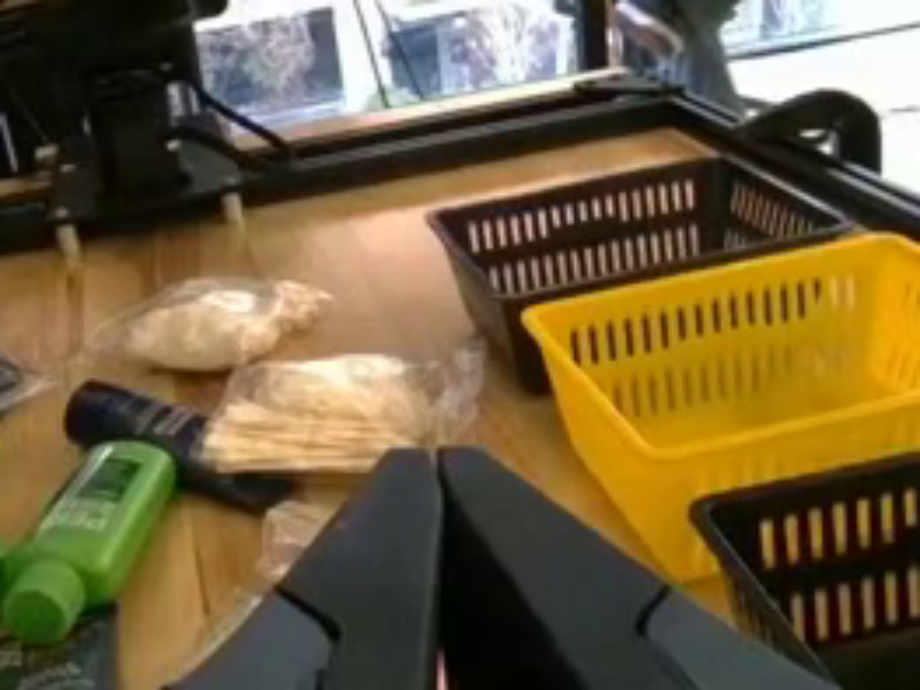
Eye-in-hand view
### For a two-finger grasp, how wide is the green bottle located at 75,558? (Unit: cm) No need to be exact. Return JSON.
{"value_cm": 3}

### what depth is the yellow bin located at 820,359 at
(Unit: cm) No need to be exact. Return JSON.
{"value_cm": 44}

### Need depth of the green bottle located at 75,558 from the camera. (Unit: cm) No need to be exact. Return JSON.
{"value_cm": 36}

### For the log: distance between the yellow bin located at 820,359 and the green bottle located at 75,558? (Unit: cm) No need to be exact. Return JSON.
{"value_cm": 29}

